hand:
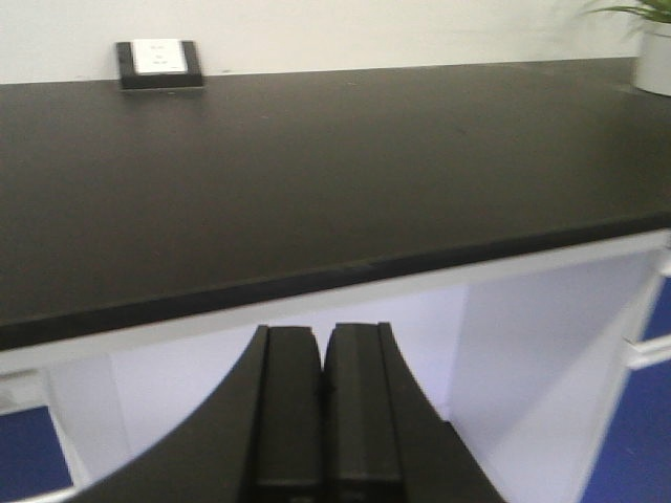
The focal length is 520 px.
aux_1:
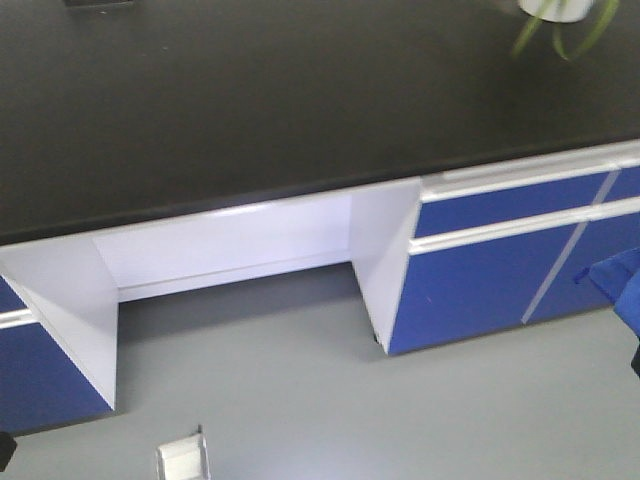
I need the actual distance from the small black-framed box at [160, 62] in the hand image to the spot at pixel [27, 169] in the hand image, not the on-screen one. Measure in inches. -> about 16.7 in
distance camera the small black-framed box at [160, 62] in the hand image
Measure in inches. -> about 37.3 in
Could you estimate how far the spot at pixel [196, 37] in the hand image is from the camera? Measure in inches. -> about 39.9 in
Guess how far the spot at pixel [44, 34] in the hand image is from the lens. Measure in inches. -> about 36.2 in
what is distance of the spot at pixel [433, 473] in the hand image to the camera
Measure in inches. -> about 2.9 in
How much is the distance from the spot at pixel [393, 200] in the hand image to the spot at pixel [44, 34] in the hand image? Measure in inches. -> about 29.3 in
